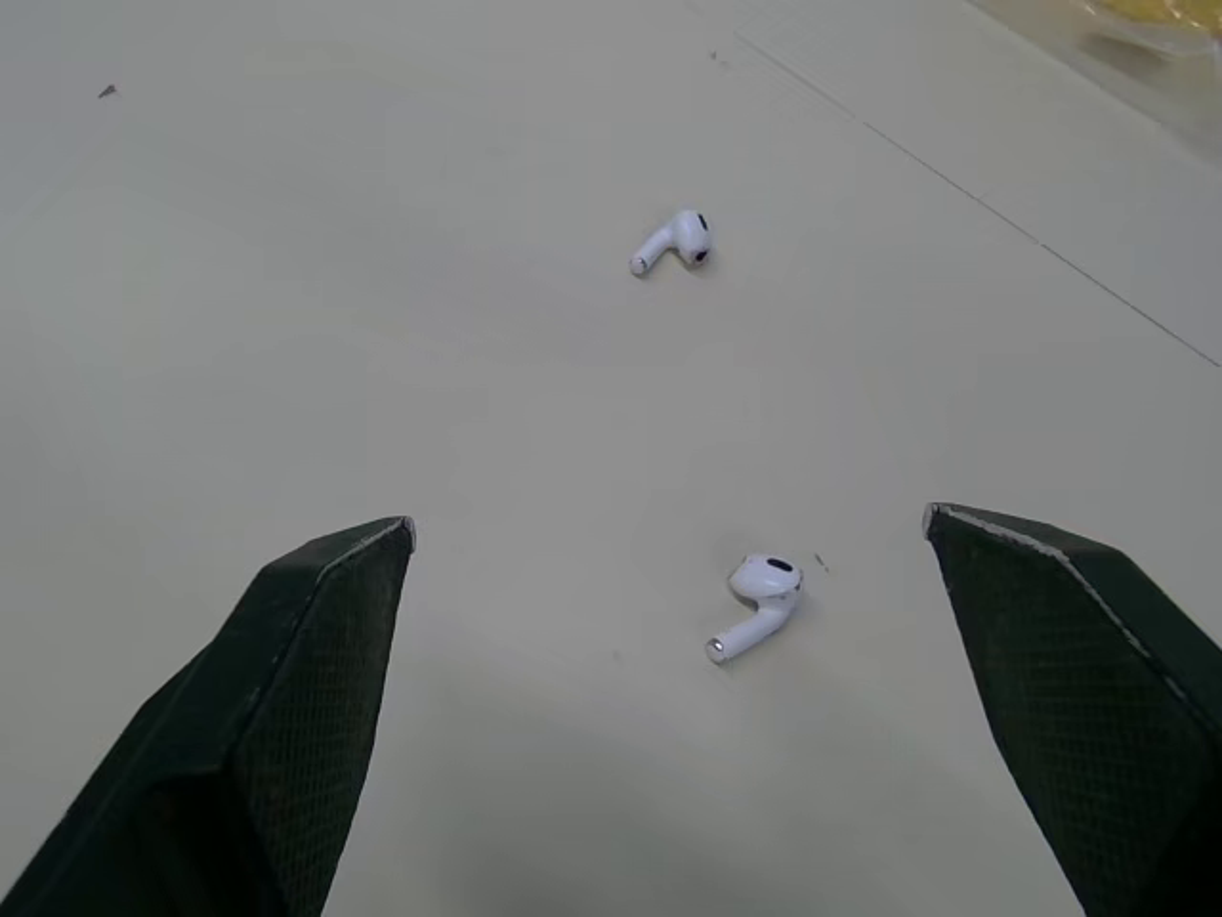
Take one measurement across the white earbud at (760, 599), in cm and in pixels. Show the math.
Physical size ≈ 2.4 cm
Endpoints: (742, 653), (775, 559)
Apparent size = √((775 − 742)² + (653 − 559)²) = 100 px
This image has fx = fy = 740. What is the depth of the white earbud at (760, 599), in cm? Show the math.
Depth = focal length × physical size / apparent size = 740 × 2.4 / 100 = 17.8 cm
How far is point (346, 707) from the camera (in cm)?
7.7
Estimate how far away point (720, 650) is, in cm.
17.3
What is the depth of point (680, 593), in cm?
18.2
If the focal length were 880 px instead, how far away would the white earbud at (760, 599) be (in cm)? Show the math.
Depth = focal length × physical size / apparent size = 880 × 2.4 / 100 = 21.1 cm
